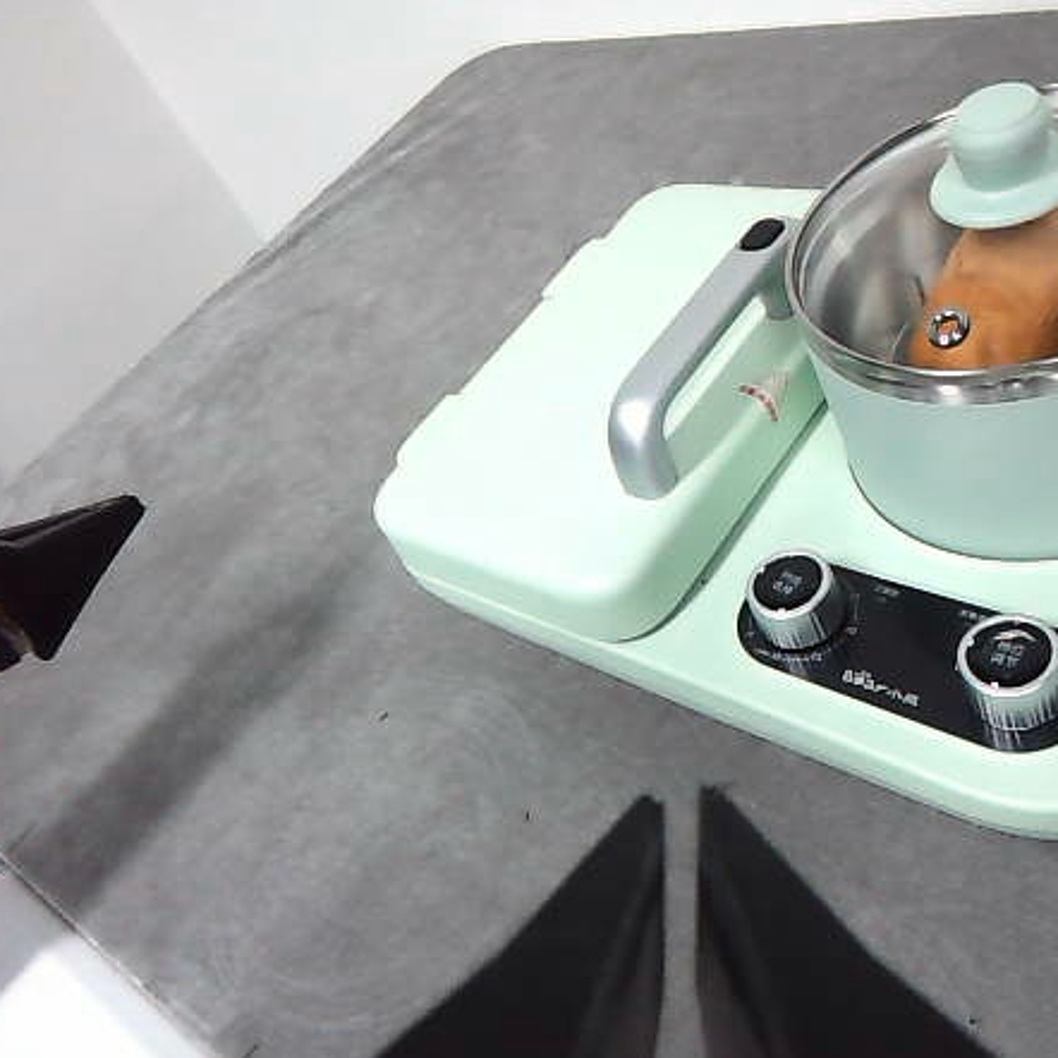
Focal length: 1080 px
If this photo were printed on clear film and viewed from the front, would the orange-brown potato at (1025, 281) be on the left or right of the knob at (795, 599)? Return JSON.
Answer: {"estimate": "right"}
After turning the image a quarter turn counterclockwise, would the knob at (795, 599) sit below or above the orange-brown potato at (1025, 281)? Return JSON.
Answer: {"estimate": "below"}
